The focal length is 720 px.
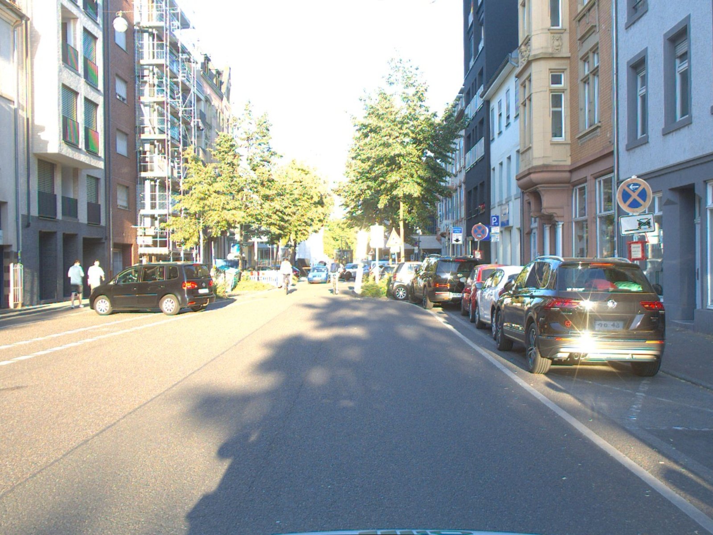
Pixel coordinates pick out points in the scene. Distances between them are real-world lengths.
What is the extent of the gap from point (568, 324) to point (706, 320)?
6.66m

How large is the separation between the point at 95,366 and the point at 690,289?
12.8 metres

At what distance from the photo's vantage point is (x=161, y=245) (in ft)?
152

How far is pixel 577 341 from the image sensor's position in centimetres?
961

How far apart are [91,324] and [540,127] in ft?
51.2

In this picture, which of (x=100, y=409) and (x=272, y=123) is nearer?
(x=100, y=409)

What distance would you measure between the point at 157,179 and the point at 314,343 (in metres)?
29.9

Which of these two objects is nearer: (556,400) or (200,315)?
(556,400)

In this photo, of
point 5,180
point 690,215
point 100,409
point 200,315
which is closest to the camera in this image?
point 100,409

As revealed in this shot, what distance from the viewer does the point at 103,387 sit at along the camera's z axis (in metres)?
9.46

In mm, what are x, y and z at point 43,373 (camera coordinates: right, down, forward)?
(-4761, 1539, 11120)

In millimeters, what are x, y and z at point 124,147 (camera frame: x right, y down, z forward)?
(-12751, -6282, 40032)

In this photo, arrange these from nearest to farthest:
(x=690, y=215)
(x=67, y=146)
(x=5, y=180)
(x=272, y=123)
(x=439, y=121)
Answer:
(x=690, y=215)
(x=5, y=180)
(x=67, y=146)
(x=439, y=121)
(x=272, y=123)

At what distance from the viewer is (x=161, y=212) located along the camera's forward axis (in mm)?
40602

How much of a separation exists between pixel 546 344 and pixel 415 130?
86.9 feet

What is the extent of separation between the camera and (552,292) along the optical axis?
379 inches

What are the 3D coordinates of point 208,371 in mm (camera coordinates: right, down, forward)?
(-2180, 1465, 10723)

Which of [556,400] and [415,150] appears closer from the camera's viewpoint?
[556,400]

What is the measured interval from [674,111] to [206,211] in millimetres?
22151

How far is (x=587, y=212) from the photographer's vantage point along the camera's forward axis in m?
23.1

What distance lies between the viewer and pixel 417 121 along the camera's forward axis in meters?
34.2

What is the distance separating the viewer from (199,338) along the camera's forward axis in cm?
1578

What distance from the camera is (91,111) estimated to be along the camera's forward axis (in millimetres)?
32460
